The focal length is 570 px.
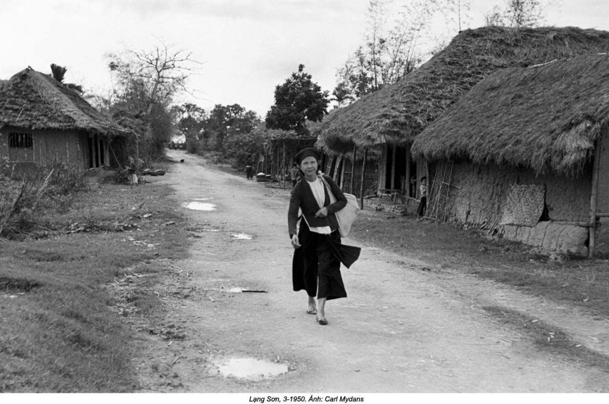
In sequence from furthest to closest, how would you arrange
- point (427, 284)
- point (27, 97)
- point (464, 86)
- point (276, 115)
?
point (276, 115) → point (27, 97) → point (464, 86) → point (427, 284)

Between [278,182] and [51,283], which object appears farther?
[278,182]

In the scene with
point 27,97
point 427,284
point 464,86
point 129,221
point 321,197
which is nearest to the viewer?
point 321,197

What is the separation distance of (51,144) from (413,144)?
1574 cm

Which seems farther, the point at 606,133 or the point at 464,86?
the point at 464,86

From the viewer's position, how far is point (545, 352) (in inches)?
184

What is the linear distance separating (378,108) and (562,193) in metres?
7.42

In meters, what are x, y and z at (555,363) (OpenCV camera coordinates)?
(1.94, 1.25, 4.37)

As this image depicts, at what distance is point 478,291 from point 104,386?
15.8 ft

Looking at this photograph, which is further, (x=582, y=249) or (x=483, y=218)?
(x=483, y=218)

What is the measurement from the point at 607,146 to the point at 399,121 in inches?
265

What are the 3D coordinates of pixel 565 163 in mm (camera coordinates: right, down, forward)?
(3990, -586, 8656)

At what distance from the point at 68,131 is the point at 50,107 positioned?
1.16 meters

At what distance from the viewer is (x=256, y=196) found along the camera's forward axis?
20547mm

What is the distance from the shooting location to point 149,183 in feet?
80.6

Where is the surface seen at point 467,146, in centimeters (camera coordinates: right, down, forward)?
(335, -114, 1165)

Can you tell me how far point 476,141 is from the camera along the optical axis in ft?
37.6

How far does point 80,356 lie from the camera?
394cm

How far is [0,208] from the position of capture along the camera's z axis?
9.48m

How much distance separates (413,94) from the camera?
1599 centimetres

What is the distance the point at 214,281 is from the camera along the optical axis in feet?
22.8

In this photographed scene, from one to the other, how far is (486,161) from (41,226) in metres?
8.42

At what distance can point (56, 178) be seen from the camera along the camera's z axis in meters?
15.8
